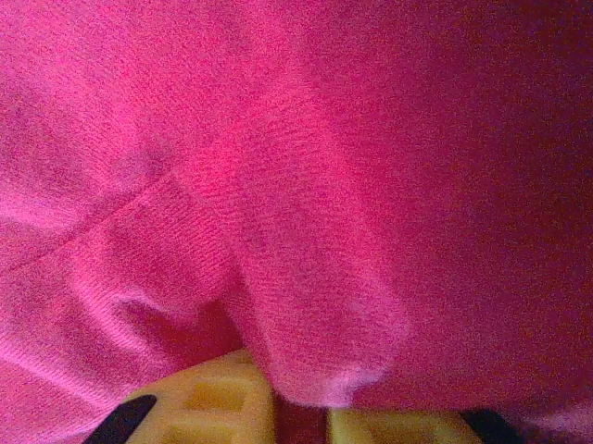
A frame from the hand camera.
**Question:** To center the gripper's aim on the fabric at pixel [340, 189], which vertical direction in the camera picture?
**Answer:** up

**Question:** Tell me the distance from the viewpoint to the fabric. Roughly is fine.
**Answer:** 0.06 m

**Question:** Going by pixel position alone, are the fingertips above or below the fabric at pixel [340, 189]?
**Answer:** below

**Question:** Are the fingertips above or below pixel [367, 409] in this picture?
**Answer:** above

